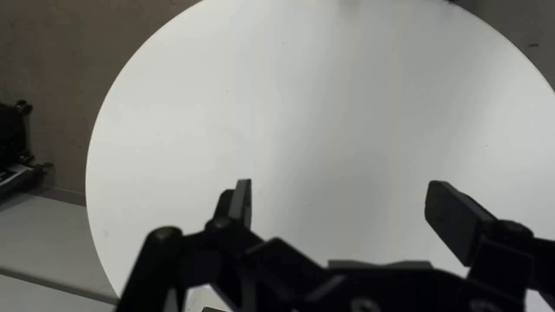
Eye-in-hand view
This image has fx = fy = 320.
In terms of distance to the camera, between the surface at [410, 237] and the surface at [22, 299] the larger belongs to the surface at [22, 299].
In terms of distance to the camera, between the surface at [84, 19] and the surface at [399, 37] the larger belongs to the surface at [84, 19].
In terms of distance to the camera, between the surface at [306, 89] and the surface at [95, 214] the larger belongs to the surface at [95, 214].
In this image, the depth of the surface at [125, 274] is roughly 28.5 inches.
